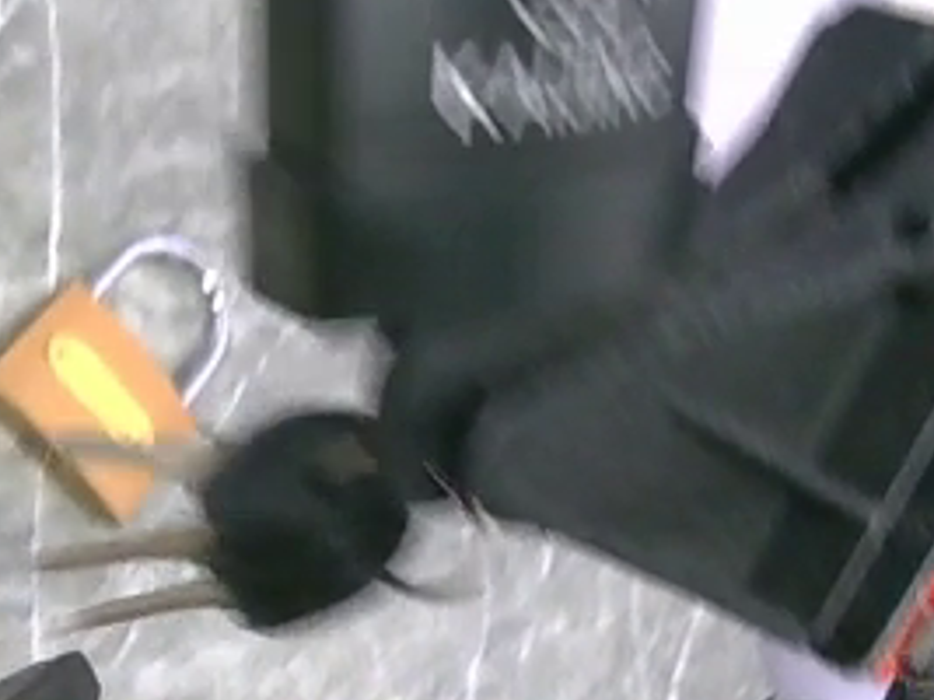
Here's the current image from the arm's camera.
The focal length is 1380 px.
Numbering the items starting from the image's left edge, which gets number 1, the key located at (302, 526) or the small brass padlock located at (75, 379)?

The small brass padlock.

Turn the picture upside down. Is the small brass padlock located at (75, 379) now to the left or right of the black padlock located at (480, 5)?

Right.

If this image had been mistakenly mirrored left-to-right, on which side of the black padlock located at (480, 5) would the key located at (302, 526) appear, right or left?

Right.

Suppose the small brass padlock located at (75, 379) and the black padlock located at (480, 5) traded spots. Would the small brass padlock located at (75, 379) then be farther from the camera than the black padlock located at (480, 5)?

No.

